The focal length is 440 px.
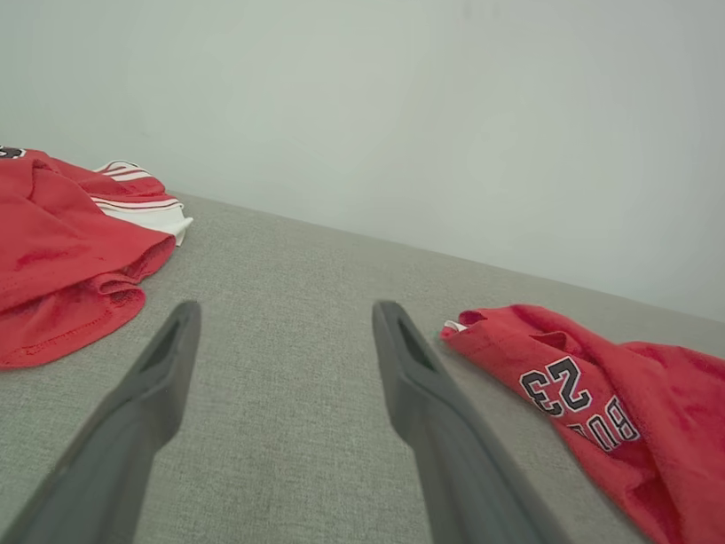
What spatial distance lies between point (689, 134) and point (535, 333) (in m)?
0.47

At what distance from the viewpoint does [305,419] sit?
0.23 metres

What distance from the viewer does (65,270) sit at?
236 mm

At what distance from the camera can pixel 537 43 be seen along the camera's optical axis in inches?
21.77

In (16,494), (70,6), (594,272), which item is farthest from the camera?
(594,272)

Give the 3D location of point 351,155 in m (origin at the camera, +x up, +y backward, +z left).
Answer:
(0.157, -0.594, 0.016)

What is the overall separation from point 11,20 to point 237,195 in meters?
0.36

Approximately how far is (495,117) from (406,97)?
117 mm

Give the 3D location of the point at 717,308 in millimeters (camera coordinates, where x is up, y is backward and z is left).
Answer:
(-57, -771, -548)

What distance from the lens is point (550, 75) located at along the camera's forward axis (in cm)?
57.2

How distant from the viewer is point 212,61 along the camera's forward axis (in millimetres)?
517

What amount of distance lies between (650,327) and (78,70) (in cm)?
72.2

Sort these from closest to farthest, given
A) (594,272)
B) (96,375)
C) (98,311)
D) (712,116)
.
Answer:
(96,375)
(98,311)
(712,116)
(594,272)

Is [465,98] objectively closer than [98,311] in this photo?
No

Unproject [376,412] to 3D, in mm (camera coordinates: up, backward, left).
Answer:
(-80, -255, -7)

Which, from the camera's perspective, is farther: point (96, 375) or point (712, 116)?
point (712, 116)

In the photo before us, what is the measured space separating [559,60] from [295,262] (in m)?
0.43

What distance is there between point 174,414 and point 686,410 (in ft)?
1.05

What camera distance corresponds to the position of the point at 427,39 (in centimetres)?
53.6

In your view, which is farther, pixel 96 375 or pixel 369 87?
pixel 369 87

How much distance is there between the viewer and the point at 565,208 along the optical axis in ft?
2.17

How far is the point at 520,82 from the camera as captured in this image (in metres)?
0.57

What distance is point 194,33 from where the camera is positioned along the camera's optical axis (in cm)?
50.0
